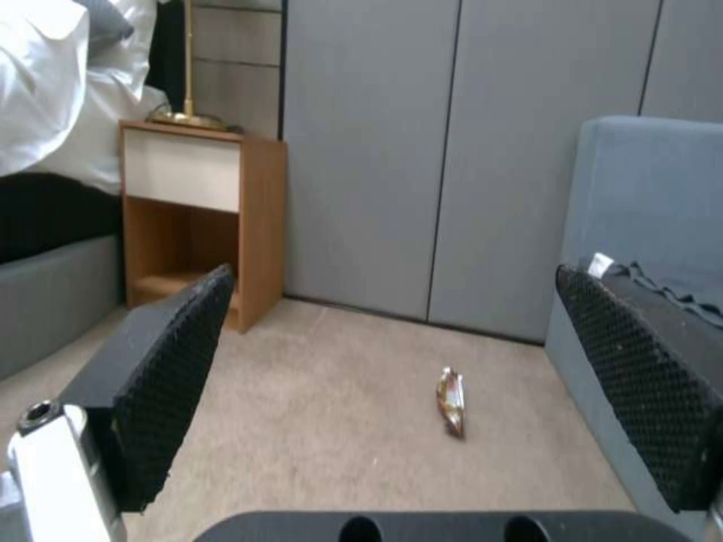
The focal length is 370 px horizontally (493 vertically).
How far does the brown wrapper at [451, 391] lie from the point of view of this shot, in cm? 90.1 centimeters
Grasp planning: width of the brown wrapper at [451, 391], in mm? 64 millimeters
